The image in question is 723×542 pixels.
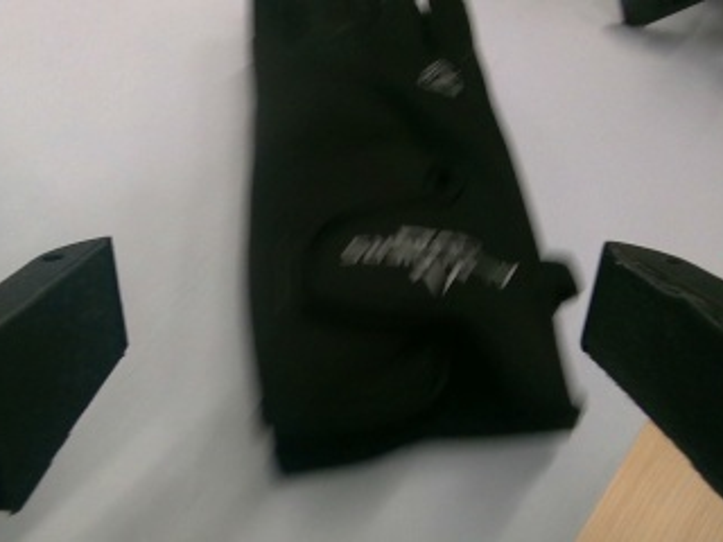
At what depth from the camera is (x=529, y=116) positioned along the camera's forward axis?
0.229 meters

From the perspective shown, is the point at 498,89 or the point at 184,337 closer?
the point at 184,337

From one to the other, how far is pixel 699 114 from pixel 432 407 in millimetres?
213

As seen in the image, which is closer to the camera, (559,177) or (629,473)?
(629,473)

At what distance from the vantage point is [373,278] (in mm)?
127

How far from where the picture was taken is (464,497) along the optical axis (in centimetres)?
14.8

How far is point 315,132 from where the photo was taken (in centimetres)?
16.1

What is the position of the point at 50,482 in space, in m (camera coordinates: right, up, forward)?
(-0.087, -0.059, 0.130)

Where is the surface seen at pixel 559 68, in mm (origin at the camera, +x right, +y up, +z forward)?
(96, 99, 248)

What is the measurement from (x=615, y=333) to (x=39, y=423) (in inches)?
3.32

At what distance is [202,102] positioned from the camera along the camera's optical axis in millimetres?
202

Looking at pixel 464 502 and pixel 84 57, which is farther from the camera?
pixel 84 57

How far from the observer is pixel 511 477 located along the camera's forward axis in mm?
153

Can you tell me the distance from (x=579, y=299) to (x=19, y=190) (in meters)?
0.210

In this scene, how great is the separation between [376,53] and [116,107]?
10.7 centimetres

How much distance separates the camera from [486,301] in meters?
0.137

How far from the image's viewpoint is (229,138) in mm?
196

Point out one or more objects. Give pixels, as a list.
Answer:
- black glove (387, 226)
